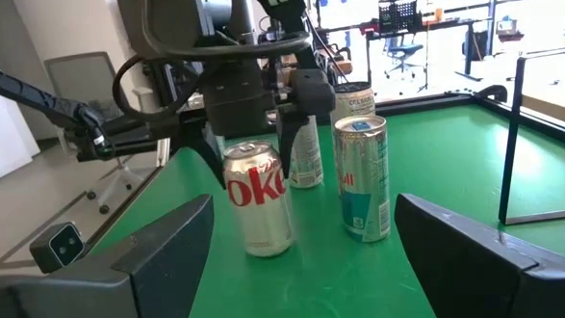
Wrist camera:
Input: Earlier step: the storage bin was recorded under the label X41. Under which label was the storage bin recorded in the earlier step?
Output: The storage bin was recorded under the label X41.
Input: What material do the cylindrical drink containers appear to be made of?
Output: Metal, probably aluminium
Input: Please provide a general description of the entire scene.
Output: Several drink cans stand on a green surface, with robotic equipment and gripper parts around them. Behind them is a bright indoor room with office chairs and desks.
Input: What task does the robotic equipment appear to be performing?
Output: A robotic gripper appears to be grasping or handling a drink can.
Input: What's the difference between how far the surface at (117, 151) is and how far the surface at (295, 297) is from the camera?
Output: 53.8 cm
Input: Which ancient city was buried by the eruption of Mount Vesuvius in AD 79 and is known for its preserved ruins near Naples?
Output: Pompeii
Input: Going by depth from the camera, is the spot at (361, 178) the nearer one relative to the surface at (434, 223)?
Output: No
